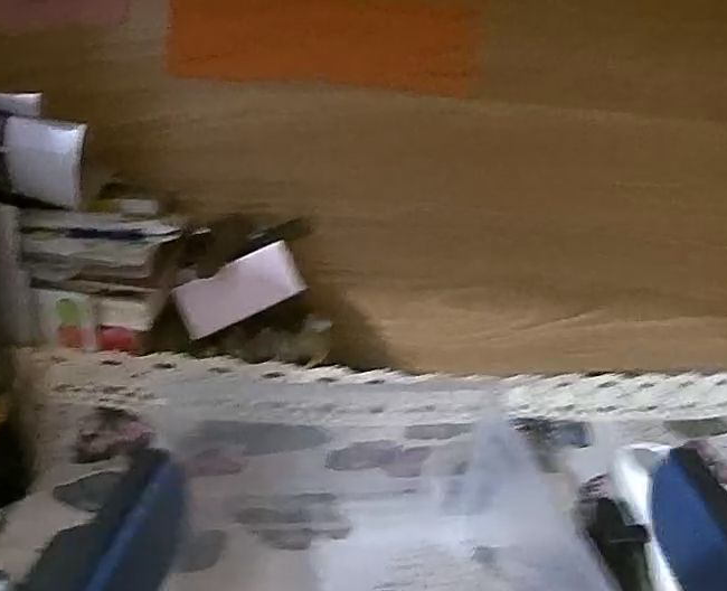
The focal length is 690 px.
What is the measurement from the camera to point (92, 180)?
1.348 ft

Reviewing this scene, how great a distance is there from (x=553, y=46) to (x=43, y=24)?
13.64 inches

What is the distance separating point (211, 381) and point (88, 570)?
0.31 m

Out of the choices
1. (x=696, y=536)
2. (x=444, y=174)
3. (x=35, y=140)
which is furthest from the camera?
(x=444, y=174)

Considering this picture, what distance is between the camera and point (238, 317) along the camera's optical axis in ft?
1.33

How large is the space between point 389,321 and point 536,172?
0.15m

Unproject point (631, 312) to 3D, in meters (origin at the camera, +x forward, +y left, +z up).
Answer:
(0.519, -0.213, -0.015)

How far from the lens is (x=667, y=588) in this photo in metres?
0.28

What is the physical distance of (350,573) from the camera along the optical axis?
306 millimetres

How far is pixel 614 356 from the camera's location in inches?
20.91

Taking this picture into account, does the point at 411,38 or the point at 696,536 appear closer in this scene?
the point at 696,536

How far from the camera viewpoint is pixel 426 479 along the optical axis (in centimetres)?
36.0

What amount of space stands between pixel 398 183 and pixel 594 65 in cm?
16.1

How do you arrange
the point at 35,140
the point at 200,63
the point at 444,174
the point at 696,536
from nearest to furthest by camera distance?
the point at 696,536, the point at 35,140, the point at 200,63, the point at 444,174

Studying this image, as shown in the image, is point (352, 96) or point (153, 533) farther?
point (352, 96)

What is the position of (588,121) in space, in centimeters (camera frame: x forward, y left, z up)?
(45.7, -15.8, 12.3)

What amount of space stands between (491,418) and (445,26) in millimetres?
256

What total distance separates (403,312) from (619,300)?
17.1 centimetres

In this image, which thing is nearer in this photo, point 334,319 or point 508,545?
point 508,545

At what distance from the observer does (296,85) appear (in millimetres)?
434

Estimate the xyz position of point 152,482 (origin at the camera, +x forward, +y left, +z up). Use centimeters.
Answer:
(10.4, 3.4, -3.0)

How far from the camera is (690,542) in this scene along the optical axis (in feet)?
0.30

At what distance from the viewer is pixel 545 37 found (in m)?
0.43
